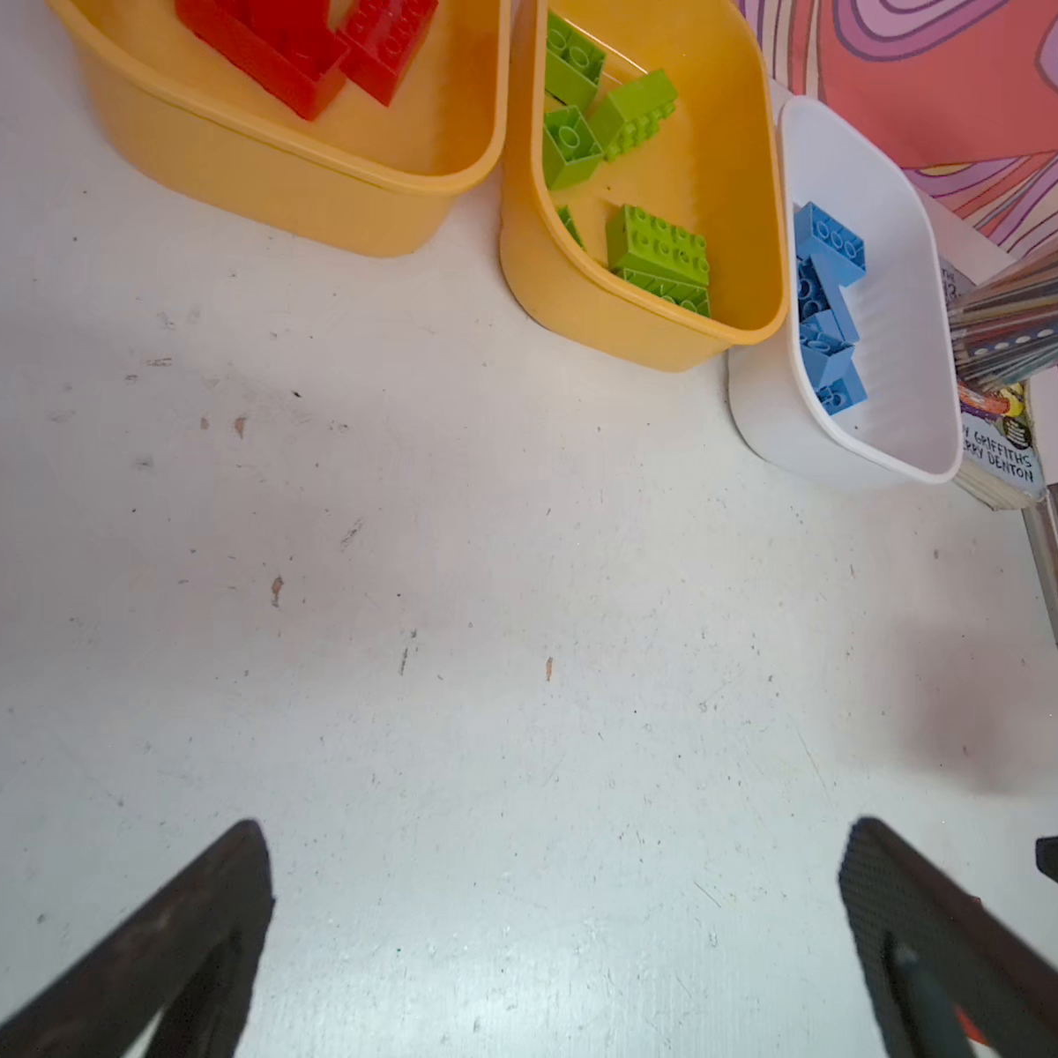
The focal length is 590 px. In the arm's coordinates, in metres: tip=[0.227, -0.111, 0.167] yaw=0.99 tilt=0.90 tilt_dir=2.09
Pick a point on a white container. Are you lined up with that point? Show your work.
White container: pixel (772, 402)
Going straight down, the gripper lands at: (342, 783)
Offset right in the picture ~ 0.208 m
Offset up in the picture ~ 0.181 m
Picture right, in the arm's axes = (cos(yaw), sin(yaw)) = (cos(0.99), sin(0.99)) = (0.549, 0.836)
Picture up, in the arm's axes = (-sin(yaw), cos(yaw)) = (-0.836, 0.549)
Move = offset right * picture right + offset up * picture up = 0.208 * (0.549, 0.836) + 0.181 * (-0.836, 0.549) = (-0.037, 0.273) m
New position = tip + move = (0.227, -0.111) + (-0.037, 0.273) = (0.190, 0.162) m
Distance to move = sqrt((-0.037)**2 + 0.273**2) = 0.275 m
Lined up (within 0.02 m)? 0.275 >= 0.02, so no
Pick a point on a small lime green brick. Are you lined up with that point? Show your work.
Small lime green brick: pixel (572, 156)
Going straight down, the gripper lands at: (342, 783)
Offset right in the picture ~ 0.092 m
Offset up in the picture ~ 0.313 m
Picture right, in the arm's axes = (cos(yaw), sin(yaw)) = (cos(0.99), sin(0.99)) = (0.549, 0.836)
Picture up, in the arm's axes = (-sin(yaw), cos(yaw)) = (-0.836, 0.549)
Move = offset right * picture right + offset up * picture up = 0.092 * (0.549, 0.836) + 0.313 * (-0.836, 0.549) = (-0.211, 0.249) m
New position = tip + move = (0.227, -0.111) + (-0.211, 0.249) = (0.016, 0.138) m
Distance to move = sqrt((-0.211)**2 + 0.249**2) = 0.326 m
Lined up (within 0.02 m)? 0.326 >= 0.02, so no
